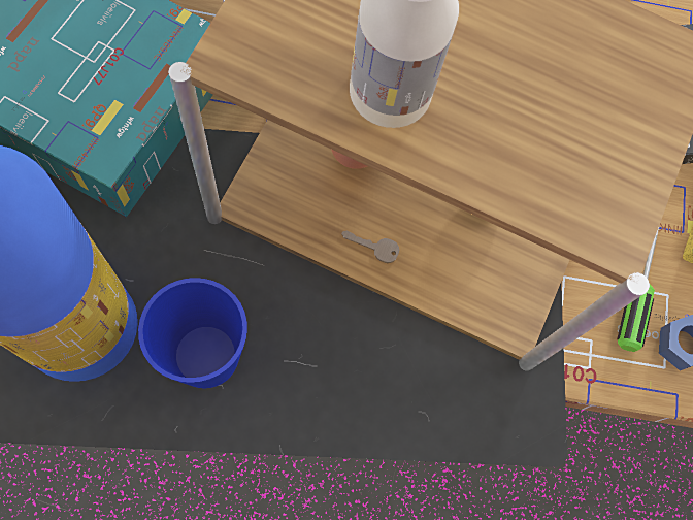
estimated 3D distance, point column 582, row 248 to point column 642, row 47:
14 centimeters.
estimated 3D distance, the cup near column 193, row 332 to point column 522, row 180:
31 centimeters.
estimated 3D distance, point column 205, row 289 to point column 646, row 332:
36 centimeters.
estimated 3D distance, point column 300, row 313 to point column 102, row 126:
21 centimeters.
